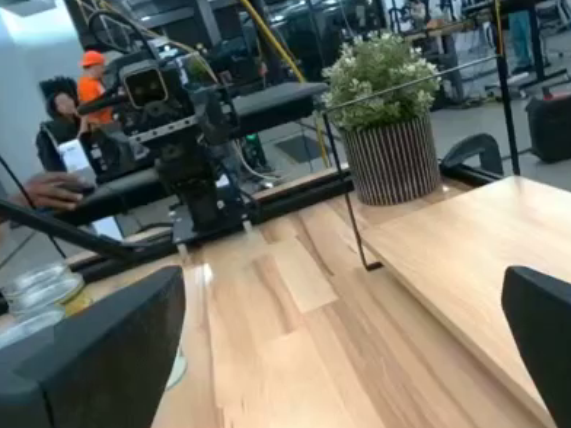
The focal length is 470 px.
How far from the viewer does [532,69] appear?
3.971 metres

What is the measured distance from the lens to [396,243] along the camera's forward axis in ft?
1.504

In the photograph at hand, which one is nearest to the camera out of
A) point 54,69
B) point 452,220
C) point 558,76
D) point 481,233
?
point 481,233

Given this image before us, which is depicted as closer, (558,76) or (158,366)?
(158,366)

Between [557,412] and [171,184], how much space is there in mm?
690

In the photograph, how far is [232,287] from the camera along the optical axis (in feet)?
1.918

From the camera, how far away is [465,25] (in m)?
3.940

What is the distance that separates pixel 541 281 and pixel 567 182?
2737 millimetres

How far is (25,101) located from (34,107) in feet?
0.288

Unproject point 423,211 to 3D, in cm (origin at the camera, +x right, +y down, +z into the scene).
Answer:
(15.1, -0.3, 51.0)

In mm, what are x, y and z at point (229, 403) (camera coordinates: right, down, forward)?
(-45, 153, 387)

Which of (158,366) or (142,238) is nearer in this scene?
(158,366)

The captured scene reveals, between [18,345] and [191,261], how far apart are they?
0.644 metres

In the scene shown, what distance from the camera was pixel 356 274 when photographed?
1.718 feet

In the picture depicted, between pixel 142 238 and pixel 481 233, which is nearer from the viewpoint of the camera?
pixel 481 233

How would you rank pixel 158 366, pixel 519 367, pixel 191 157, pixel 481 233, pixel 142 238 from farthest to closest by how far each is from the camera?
pixel 142 238 → pixel 191 157 → pixel 481 233 → pixel 519 367 → pixel 158 366

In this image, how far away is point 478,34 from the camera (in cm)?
416.8

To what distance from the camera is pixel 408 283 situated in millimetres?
390

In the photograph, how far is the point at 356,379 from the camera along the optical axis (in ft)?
1.209

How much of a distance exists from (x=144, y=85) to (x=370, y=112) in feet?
0.943

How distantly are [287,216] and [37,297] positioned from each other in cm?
39.0

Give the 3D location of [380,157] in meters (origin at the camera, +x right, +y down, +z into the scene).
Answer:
(0.134, -0.078, 0.651)

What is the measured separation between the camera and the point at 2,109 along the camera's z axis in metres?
4.282
